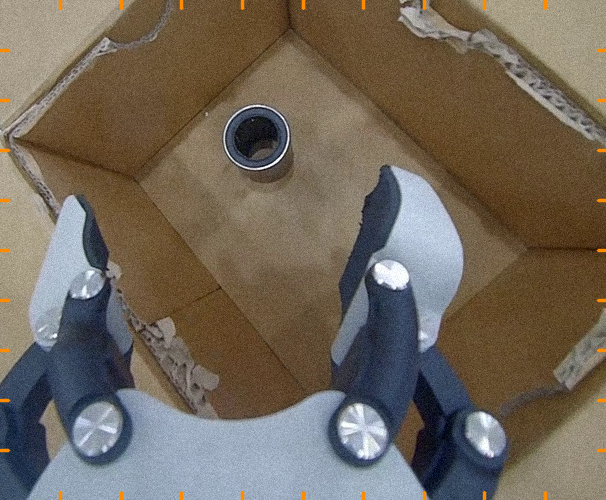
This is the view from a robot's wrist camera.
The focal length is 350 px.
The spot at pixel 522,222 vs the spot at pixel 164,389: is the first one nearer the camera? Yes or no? No
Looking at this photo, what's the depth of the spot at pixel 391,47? 22.3 cm
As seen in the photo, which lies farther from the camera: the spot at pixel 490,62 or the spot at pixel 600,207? The spot at pixel 600,207
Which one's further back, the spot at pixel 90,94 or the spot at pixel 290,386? The spot at pixel 290,386
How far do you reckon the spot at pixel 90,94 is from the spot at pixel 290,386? 26.7 cm
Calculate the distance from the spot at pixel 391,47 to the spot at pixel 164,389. 24.4 cm
